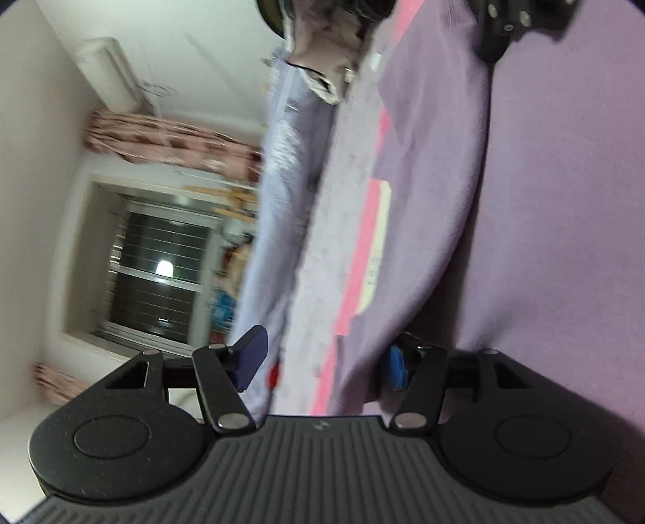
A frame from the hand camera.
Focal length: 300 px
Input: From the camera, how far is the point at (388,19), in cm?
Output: 44.5 centimeters
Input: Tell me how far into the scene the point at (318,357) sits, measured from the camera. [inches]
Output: 15.6 inches
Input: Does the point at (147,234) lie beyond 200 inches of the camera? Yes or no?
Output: no
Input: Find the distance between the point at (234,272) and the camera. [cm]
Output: 168.8 centimeters
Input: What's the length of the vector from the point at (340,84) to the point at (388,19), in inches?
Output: 12.2 inches
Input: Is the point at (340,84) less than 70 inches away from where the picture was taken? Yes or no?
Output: yes
